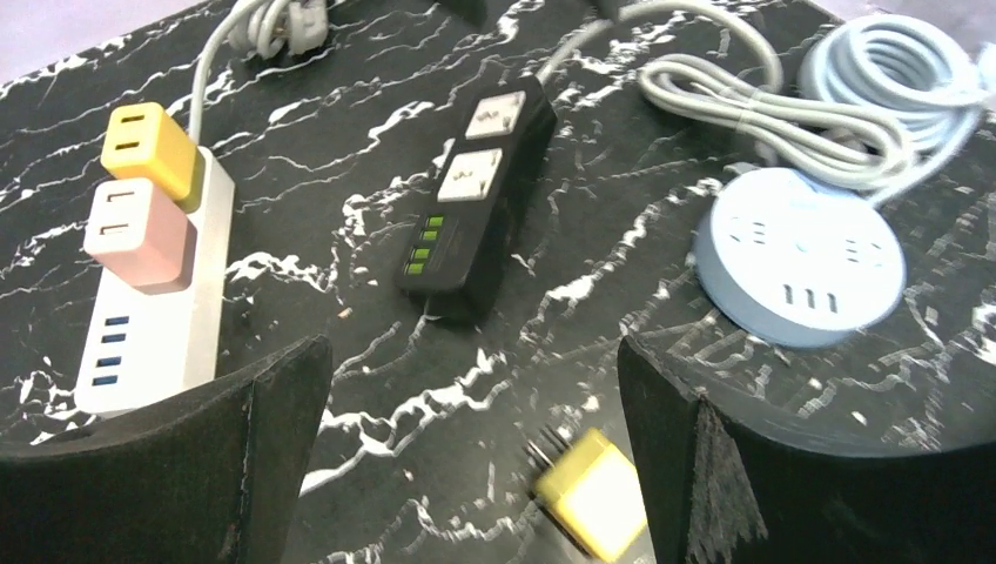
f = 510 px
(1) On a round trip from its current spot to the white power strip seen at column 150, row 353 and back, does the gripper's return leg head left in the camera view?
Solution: No.
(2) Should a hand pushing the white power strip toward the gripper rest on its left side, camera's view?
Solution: Yes.
